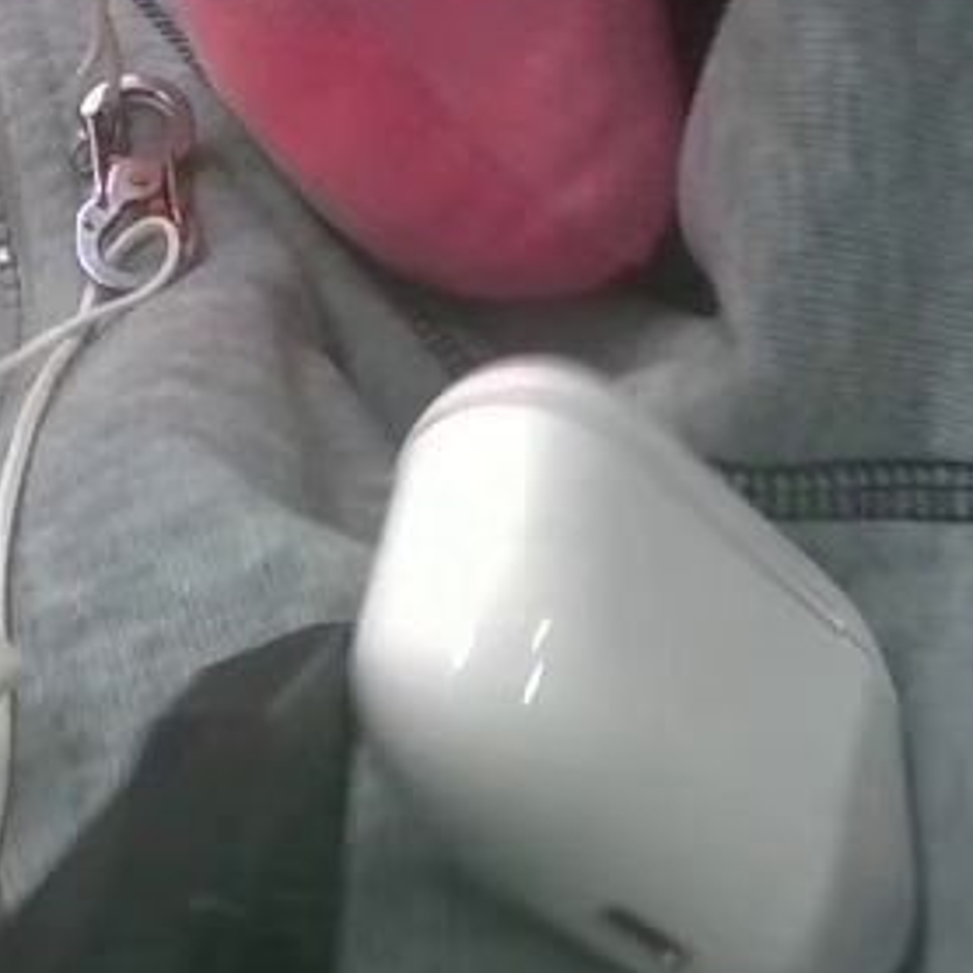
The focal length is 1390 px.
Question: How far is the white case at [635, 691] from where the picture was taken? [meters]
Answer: 0.094 m

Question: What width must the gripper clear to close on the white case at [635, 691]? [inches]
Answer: 1.4 in

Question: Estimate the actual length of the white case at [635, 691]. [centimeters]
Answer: 5.1 cm

